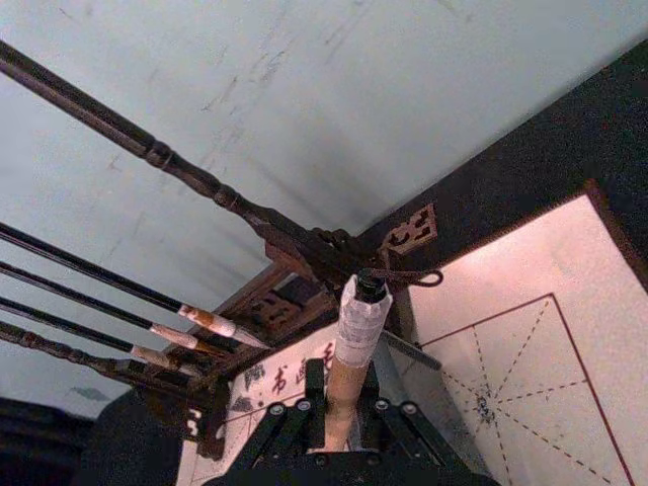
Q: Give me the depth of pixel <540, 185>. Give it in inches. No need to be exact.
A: It's 10 inches away.
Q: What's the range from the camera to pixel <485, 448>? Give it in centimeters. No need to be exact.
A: About 21 centimeters.
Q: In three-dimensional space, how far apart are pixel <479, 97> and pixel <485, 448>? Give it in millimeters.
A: My estimate is 236 millimeters.
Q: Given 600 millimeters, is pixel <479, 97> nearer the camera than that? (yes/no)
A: Yes.
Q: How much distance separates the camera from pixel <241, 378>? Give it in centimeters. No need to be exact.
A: Estimated at 44 centimeters.
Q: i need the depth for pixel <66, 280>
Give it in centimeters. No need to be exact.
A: The depth is 49 centimeters.
